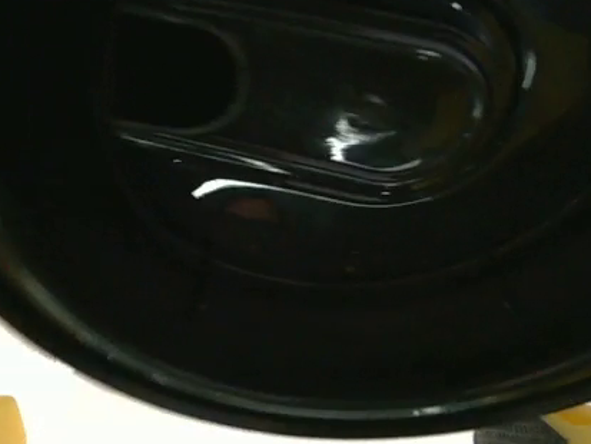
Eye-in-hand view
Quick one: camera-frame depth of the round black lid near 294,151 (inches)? 3.1 inches
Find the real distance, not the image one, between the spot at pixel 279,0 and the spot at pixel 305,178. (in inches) 1.0 inches
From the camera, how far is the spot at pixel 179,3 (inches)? 2.7 inches
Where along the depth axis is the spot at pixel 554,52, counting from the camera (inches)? 2.9 inches
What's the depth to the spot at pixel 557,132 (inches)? 3.1 inches
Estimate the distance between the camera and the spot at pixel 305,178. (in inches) 3.2 inches
